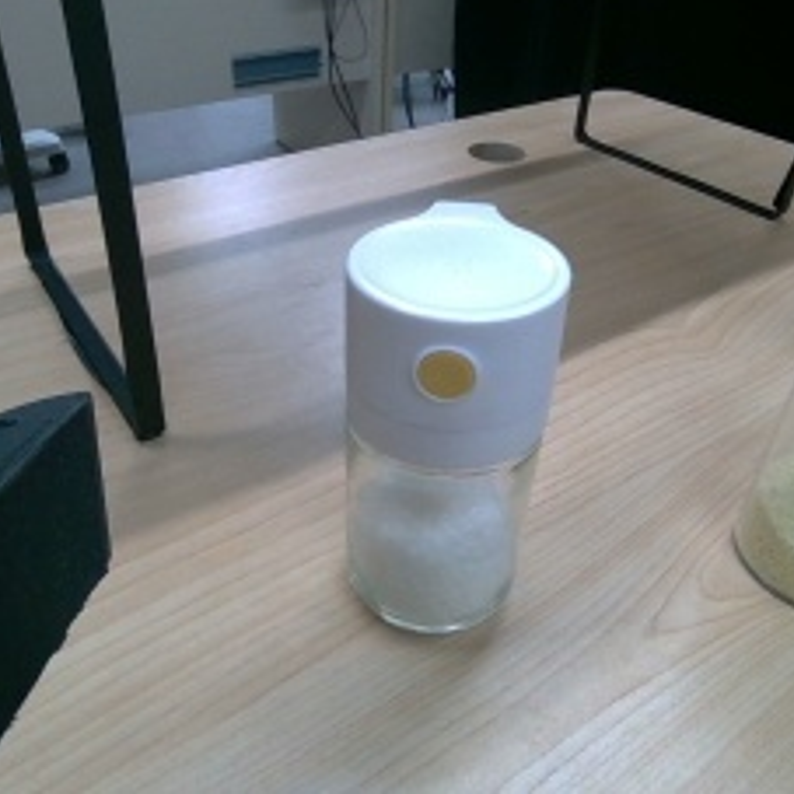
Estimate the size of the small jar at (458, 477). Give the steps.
Physical size ≈ 16.0 cm
Opposite edges: (458, 204), (458, 627)
Size in the image = 627 - 204 = 423 px
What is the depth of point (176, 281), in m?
0.542
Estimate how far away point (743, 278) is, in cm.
55.8
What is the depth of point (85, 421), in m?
0.089
